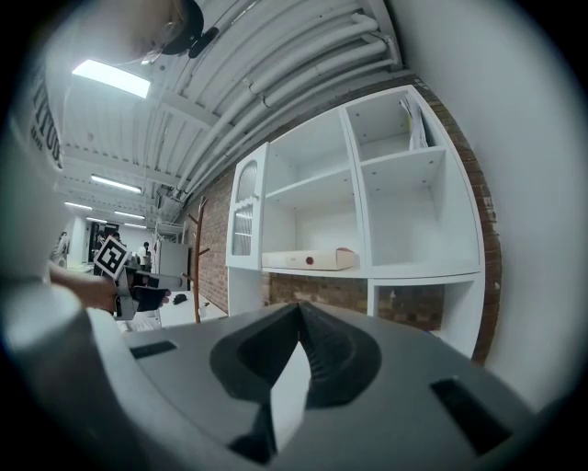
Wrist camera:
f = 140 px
What's the distance between the spot at (412, 212) and the spot at (299, 117)?
A. 64 centimeters B. 121 centimeters C. 34 centimeters
Answer:
B
Out of the spot at (168, 251) and the spot at (299, 117), which is closer in?
A. the spot at (299, 117) B. the spot at (168, 251)
Answer:
A
In this picture, how far from the camera is the spot at (412, 212)?
A. 23 centimeters B. 46 centimeters
Answer:
B
In this image, which is closer: the spot at (205, 291) or the spot at (391, 239)?
A. the spot at (205, 291) B. the spot at (391, 239)
Answer:
B
I want the one farther from the camera, the spot at (175, 163) or the spot at (244, 216).
A. the spot at (175, 163) B. the spot at (244, 216)
Answer:
A
